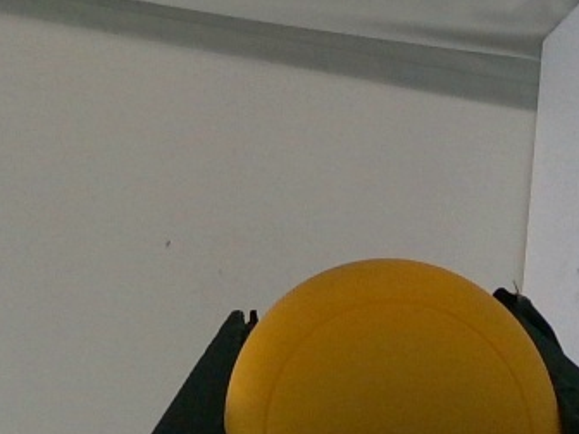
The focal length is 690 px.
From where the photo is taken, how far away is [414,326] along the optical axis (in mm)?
77

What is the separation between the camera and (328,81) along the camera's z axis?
2.836 feet

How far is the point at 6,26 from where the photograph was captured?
0.85 m

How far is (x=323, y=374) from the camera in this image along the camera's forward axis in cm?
7.5

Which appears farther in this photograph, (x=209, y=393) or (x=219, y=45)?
(x=219, y=45)

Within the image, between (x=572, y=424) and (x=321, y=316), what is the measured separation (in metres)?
0.03

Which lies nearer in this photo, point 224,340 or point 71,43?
point 224,340

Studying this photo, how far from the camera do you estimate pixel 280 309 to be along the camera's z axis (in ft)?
0.27

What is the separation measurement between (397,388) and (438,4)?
778 millimetres

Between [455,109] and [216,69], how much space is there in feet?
1.01

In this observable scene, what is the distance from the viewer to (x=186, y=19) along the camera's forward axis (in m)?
0.86

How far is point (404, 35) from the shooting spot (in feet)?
2.81

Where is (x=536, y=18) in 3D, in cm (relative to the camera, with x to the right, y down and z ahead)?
(29.6, -23.8, 80.5)

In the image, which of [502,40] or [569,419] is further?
[502,40]

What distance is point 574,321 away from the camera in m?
0.69

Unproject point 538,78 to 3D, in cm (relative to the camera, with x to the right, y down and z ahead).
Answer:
(32.3, -18.0, 87.8)

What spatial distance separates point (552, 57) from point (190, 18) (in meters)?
0.46

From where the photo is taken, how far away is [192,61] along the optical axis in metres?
0.86

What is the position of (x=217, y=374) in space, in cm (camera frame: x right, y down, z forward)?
(-0.9, 1.9, 8.4)

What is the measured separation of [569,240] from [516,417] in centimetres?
70.5
